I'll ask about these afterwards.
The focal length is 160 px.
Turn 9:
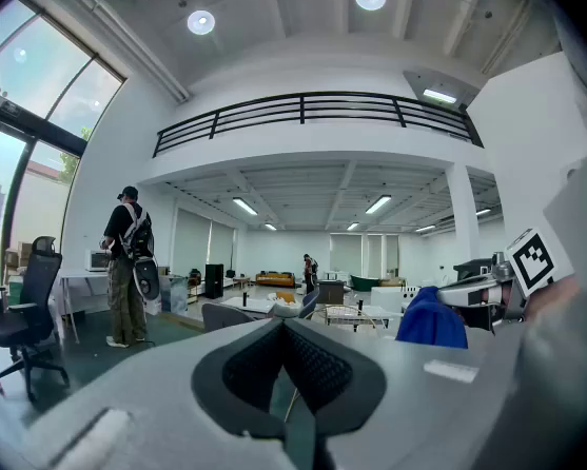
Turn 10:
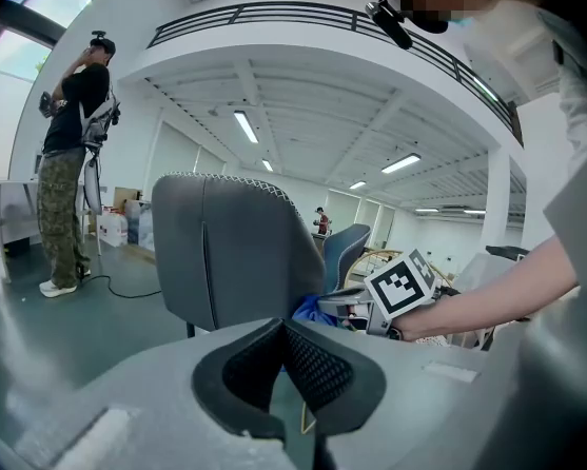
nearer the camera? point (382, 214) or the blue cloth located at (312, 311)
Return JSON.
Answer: {"result": "blue cloth located at (312, 311)"}
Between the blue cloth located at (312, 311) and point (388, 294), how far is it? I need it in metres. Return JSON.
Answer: {"result_m": 0.15}
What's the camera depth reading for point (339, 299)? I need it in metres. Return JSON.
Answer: {"result_m": 0.25}
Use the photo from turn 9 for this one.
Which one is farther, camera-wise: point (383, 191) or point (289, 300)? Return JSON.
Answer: {"result": "point (289, 300)"}
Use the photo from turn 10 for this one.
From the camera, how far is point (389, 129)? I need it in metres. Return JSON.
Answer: {"result_m": 2.20}
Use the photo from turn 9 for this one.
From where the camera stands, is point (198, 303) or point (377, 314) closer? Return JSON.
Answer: {"result": "point (377, 314)"}
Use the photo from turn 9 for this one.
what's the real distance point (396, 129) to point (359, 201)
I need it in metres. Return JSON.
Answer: {"result_m": 2.38}
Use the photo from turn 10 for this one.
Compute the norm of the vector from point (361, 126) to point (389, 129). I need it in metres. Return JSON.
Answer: {"result_m": 0.49}
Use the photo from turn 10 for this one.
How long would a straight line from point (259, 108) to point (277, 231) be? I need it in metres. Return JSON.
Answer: {"result_m": 2.93}
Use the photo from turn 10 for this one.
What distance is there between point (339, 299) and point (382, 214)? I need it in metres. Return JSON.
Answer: {"result_m": 6.07}
